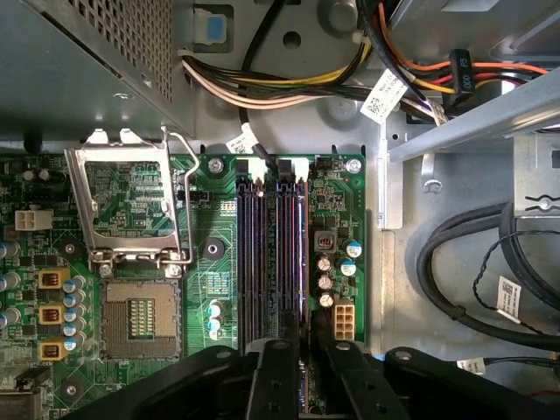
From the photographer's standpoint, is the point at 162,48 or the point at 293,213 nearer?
the point at 162,48

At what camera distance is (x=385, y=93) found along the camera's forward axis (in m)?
0.154

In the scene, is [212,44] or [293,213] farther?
[212,44]

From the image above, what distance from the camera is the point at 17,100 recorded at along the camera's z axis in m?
0.117

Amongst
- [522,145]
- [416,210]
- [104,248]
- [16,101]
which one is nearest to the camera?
[16,101]

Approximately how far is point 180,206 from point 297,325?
8.2cm

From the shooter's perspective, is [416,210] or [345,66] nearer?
[345,66]

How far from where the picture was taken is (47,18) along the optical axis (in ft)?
0.221

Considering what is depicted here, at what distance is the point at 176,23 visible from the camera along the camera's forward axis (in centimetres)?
15.5

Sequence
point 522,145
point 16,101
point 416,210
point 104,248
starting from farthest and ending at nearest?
point 416,210, point 104,248, point 522,145, point 16,101

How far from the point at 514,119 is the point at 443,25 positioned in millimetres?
67

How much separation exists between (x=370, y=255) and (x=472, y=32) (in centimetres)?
11.5

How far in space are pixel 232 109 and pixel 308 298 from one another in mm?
107

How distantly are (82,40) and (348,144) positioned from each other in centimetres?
14.0

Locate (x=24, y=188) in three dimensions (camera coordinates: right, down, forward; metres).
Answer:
(-0.133, -0.013, 0.177)

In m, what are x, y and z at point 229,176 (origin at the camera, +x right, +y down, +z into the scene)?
(-0.026, -0.020, 0.179)

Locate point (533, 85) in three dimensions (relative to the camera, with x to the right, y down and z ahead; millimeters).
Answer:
(60, -31, 81)

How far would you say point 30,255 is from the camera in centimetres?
17.8

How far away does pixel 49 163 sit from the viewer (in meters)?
0.177

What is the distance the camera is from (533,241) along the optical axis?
0.193 metres

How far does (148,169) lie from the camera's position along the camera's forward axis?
7.03 inches

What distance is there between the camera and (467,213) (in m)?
0.190

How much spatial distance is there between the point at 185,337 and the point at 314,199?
0.099 metres
